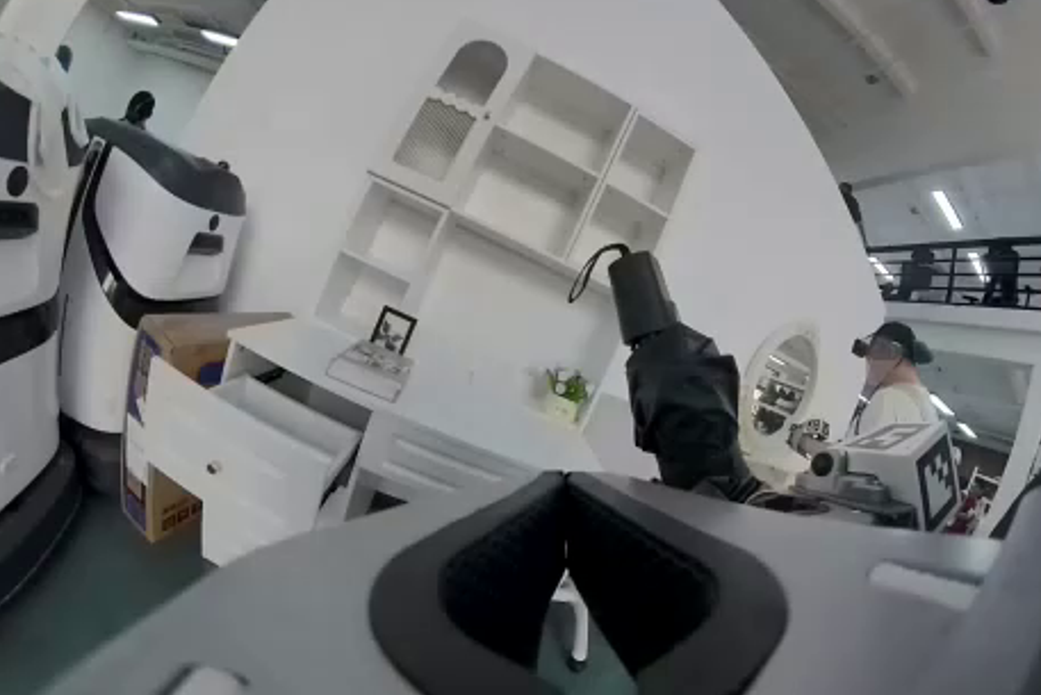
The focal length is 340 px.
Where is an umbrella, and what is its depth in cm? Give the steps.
Location: (679, 377)
Opposite edges: (628, 390), (734, 363)
Apparent span = √((734 - 628)² + (390 - 363)²) = 109 px
Physical span ≈ 6.1 cm
Distance from the camera = focal length · physical span / apparent span = 340 · 6.1 / 109 = 19.0 cm
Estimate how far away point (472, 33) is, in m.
1.02
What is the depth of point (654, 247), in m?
1.22
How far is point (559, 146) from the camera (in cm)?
136.6
